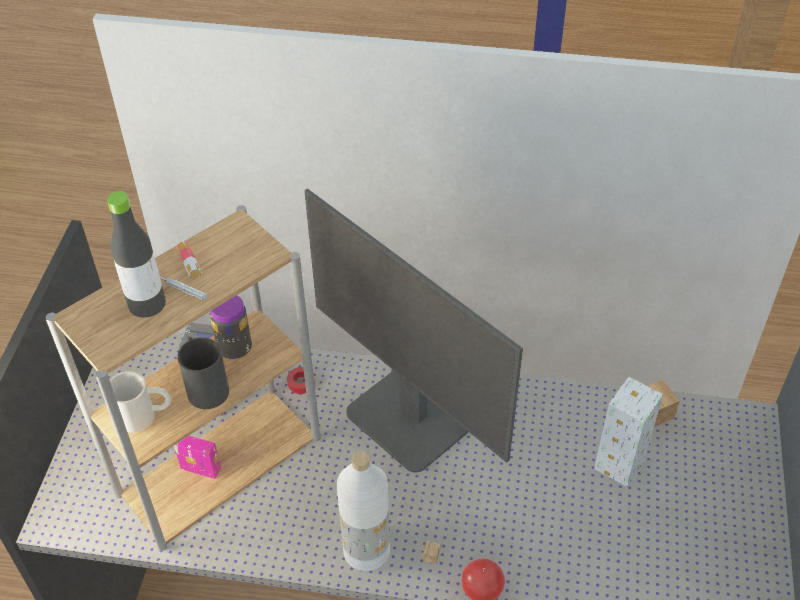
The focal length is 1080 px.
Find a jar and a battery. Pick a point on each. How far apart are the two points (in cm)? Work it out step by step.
Jar: at (231, 328), depth ~ 192.9 cm
Battery: at (189, 260), depth ~ 177.4 cm
Offset in the image plane ~ 12.4 cm
Depth offset = 192.9 - 177.4 = 15.5 cm
Total distance = sqrt(offset in the image plane**2 + depth offset**2) = sqrt(12.4**2 + 15.5**2) = 19.8 cm
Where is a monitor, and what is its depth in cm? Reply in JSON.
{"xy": [413, 346], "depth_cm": 202.5}
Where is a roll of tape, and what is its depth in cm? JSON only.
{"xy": [295, 385], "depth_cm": 227.6}
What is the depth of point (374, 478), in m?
1.833
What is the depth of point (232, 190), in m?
2.486
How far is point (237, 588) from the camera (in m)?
2.817
